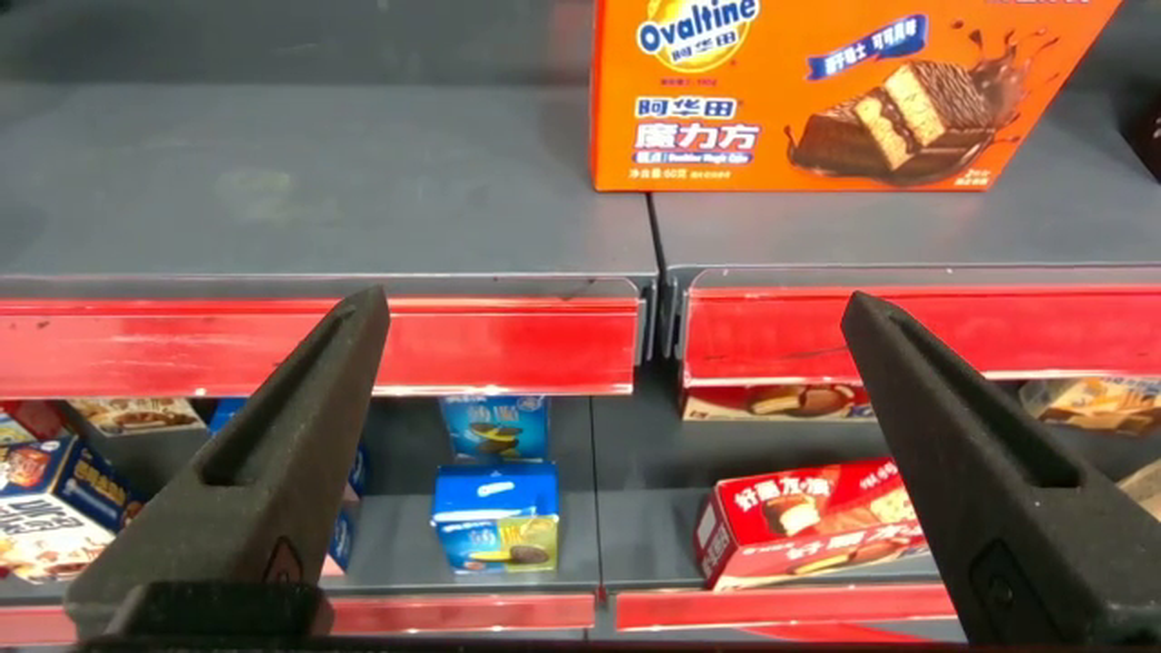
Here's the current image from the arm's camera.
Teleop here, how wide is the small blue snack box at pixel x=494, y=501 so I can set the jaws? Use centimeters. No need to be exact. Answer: 10 centimeters
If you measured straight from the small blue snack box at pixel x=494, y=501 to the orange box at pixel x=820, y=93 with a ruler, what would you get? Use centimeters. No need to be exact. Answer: 37 centimeters
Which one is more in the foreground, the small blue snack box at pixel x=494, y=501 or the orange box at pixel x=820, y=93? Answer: the orange box
